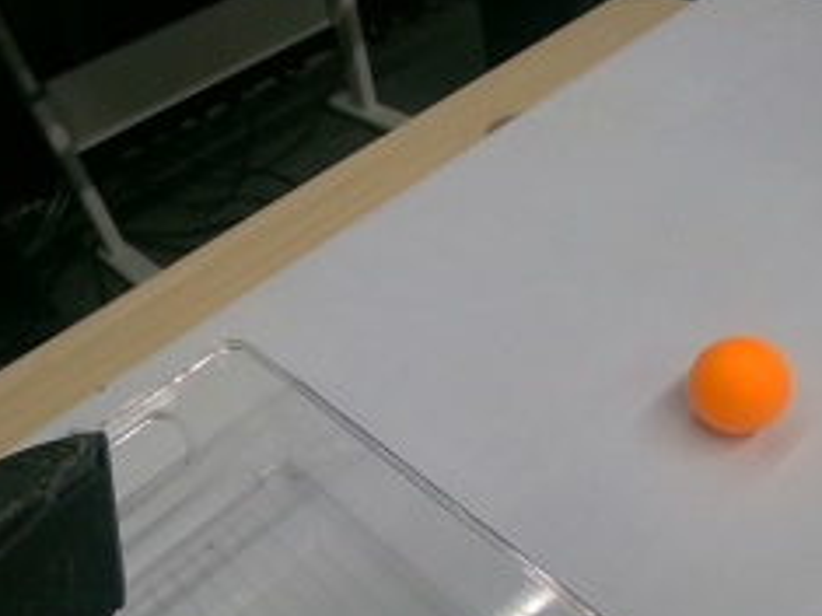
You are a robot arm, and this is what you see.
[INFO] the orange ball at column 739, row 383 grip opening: 3.9 cm
